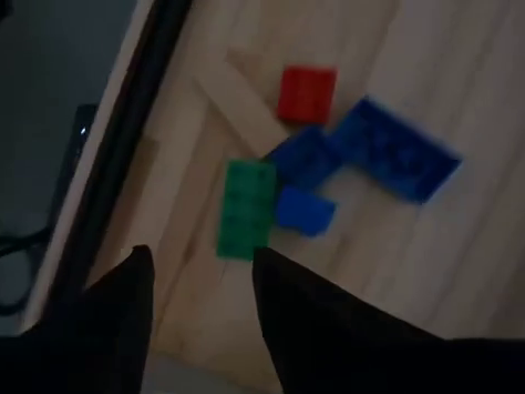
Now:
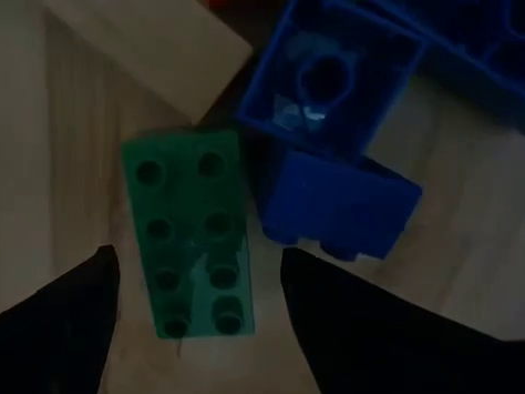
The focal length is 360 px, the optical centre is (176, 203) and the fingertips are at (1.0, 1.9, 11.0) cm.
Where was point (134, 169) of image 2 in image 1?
[233, 169]
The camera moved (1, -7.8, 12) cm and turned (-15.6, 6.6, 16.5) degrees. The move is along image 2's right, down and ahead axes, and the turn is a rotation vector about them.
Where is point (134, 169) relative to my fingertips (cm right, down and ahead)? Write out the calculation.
In image 1: (233, 169)
Lens distortion: small
Without the rotation = (233, 169) rotated by (15.6, -6.6, -16.5) degrees = (167, 57)
Shift in y = 57 - 169 = -112 px
Pixels from centre = 57 - 203 = -146 px
Depth = (focal length × move down - pixels from centre × move ahead) / shift = (360 × (-7.8) - (-146) × 12) / (-112) = (-2808 - (-1752)) / (-112) = -1056 / (-112) = 9.4 cm
Right of the camera = (x - centre x) × depth / focal length = (134 - 176) × 9.4 / 360 = -1.1 cm
Down from the camera = (y - centre y) × depth / focal length = (169 - 203) × 9.4 / 360 = -0.9 cm
From the fingertips = (right, down, depth) - fingertips = (-1.1, -0.9, 9.4) - (1.0, 1.9, 11.0) = (-2.1, -2.8, -1.6) cm
Between the fingers? no
